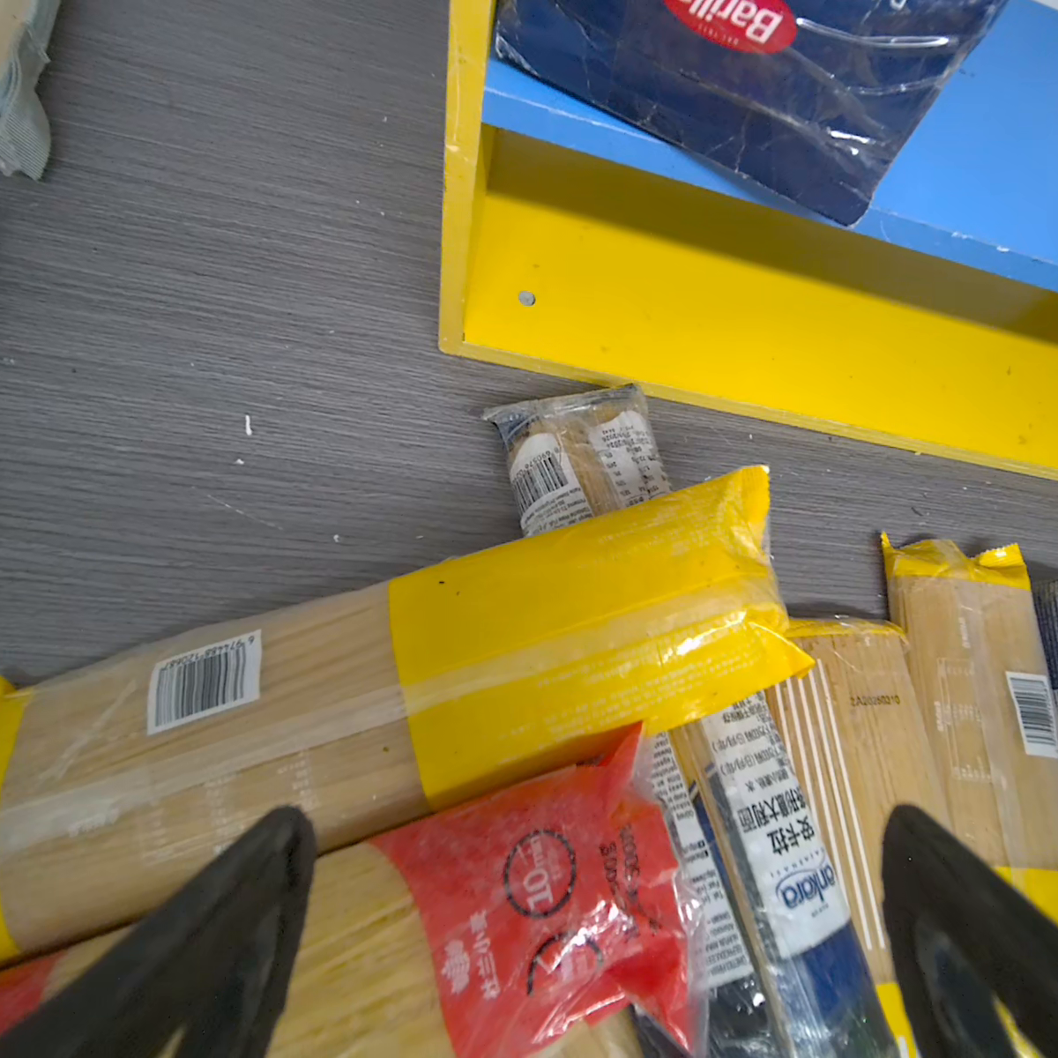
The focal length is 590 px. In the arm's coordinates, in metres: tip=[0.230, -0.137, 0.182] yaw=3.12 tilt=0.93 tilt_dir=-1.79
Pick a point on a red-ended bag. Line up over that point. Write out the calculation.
Red-ended bag: at (525, 897)
Where the gripper would land: (501, 829)
Error right in the image ≈ 0.006 m
Error up in the image ≈ -0.016 m
Image right, in the arm's axes = (cos(yaw), sin(yaw)) = (cos(3.12), sin(3.12)) = (-1.000, 0.022)
Image up, in the arm's axes = (-sin(yaw), cos(yaw)) = (-0.022, -1.000)
Move = error right × image right + error up × image up = 0.006 × (-1.000, 0.022) + (-0.016) × (-0.022, -1.000) = (-0.006, 0.016) m
Goal = tip + move = (0.230, -0.137) + (-0.006, 0.016) = (0.224, -0.121) m
Length of the move = √((-0.006)² + 0.016²) = 0.017 m
Lined up before moving (within 0.02 m)? 0.017 < 0.02, so yes
